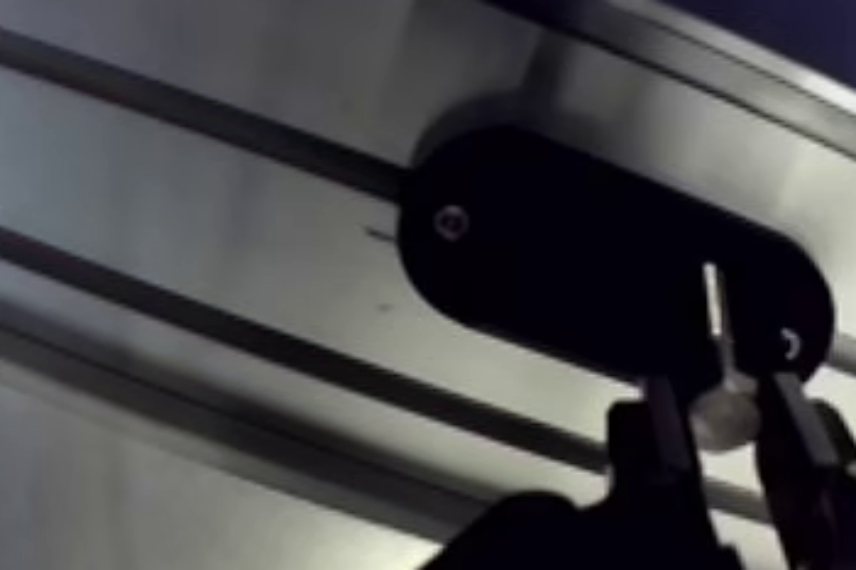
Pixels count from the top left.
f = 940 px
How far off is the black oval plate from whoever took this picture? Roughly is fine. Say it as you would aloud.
twenty centimetres

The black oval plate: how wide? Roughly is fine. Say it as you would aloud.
four centimetres

